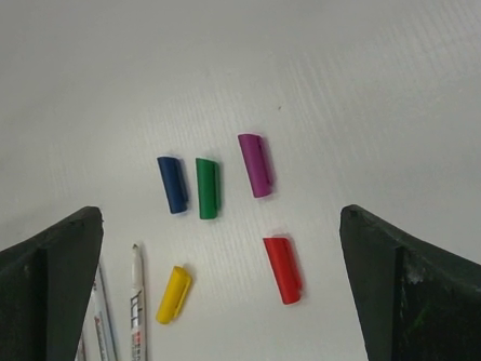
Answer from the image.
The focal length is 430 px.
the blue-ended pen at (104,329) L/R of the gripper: Left
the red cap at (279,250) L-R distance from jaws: 35 mm to the right
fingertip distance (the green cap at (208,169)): 136 mm
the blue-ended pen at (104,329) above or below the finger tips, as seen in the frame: Below
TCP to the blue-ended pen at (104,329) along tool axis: 27 mm
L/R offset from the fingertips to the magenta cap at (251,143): 19 mm to the right
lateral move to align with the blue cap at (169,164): 37 mm to the left
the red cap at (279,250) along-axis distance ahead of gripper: 43 mm
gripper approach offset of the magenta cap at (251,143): 101 mm
